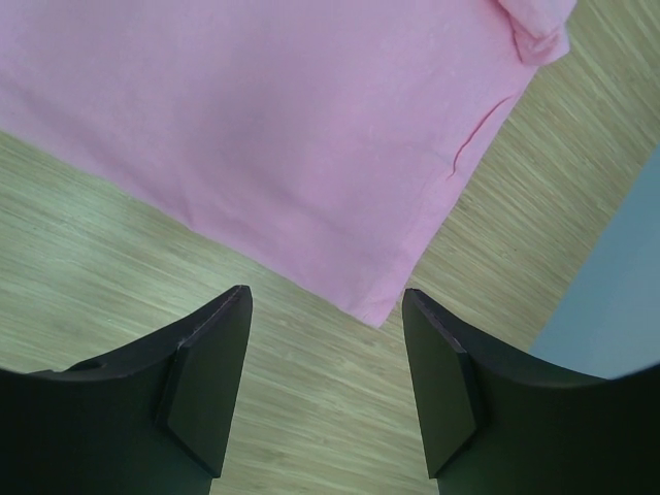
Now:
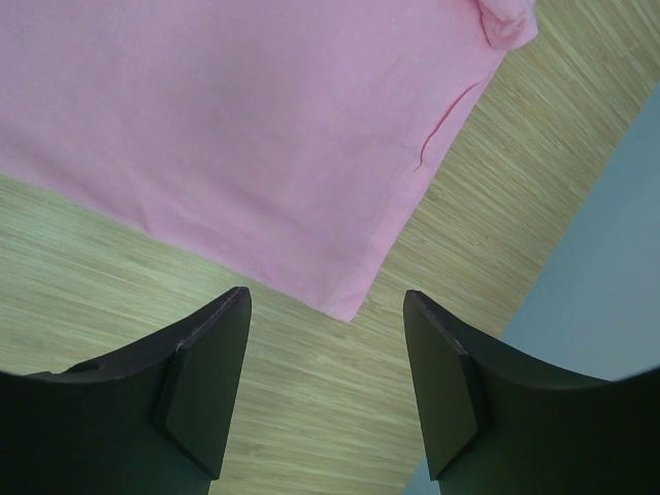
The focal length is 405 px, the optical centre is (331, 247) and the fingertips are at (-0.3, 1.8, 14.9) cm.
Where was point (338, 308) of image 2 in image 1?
[368, 313]
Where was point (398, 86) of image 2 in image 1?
[434, 96]
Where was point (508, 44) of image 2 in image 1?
[540, 60]
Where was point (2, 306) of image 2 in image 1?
[47, 291]
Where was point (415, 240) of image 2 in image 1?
[445, 249]
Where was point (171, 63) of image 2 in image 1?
[224, 65]
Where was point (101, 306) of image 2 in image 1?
[140, 297]
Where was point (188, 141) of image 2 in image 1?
[234, 139]
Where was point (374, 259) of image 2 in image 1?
[406, 265]
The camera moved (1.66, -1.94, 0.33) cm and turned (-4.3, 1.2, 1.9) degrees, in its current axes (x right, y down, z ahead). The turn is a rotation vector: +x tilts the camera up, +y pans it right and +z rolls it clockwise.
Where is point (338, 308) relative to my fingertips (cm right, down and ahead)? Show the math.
In image 1: (368, 313)
Lens distortion: small
With the camera's turn undone = (368, 313) rotated by (4.3, -1.2, -1.9) degrees = (361, 281)
Disparity in y = 281 − 308 = -27 px
Pixels from centre = 281 − 247 = 34 px
Depth = (focal length × move down − pixels from centre × move ahead) ÷ disparity = (405 × (-1.94) − 34 × 0.33) ÷ (-27) = (-785.7 − 11.22) ÷ (-27) = -796.92 ÷ (-27) = 29.5 cm
Right of the camera = (x − centre x) × depth ÷ focal length = (338 − 331) × 29.5 ÷ 405 = 0.5 cm
Down from the camera = (y − centre y) × depth ÷ focal length = (308 − 247) × 29.5 ÷ 405 = 4.4 cm
Offset = (right, down, depth) − fingertips = (0.5, 4.4, 29.5) − (-0.3, 1.8, 14.9) = (0.8, 2.6, 14.6) cm
Is that point where the fingertips would close? no
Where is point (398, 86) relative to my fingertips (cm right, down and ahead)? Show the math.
In image 1: (434, 96)
Lens distortion: small
With the camera's turn undone = (434, 96) rotated by (4.3, -1.2, -1.9) degrees = (422, 58)
Disparity in y = 58 − 86 = -28 px
Pixels from centre = 58 − 247 = -189 px
Depth = (focal length × move down − pixels from centre × move ahead) ÷ disparity = (405 × (-1.94) − (-189) × 0.33) ÷ (-28) = (-785.7 − (-62.37)) ÷ (-28) = -723.33 ÷ (-28) = 25.8 cm
Right of the camera = (x − centre x) × depth ÷ focal length = (398 − 331) × 25.8 ÷ 405 = 4.3 cm
Down from the camera = (y − centre y) × depth ÷ focal length = (86 − 247) × 25.8 ÷ 405 = -10.3 cm
Offset = (right, down, depth) − fingertips = (4.3, -10.3, 25.8) − (-0.3, 1.8, 14.9) = (4.6, -12.1, 10.9) cm
Is that point where the fingertips would close? no
